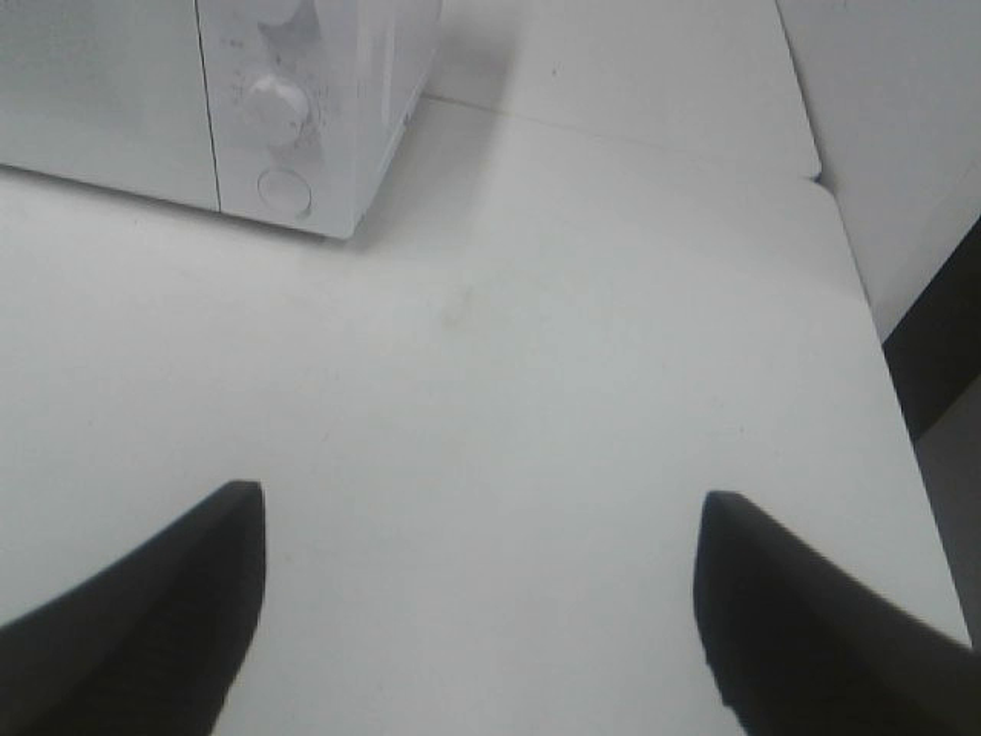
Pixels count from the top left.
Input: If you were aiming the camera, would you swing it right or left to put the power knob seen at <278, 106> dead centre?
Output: Left.
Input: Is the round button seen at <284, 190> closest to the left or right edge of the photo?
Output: Left.
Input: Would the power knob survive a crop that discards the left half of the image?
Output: No.
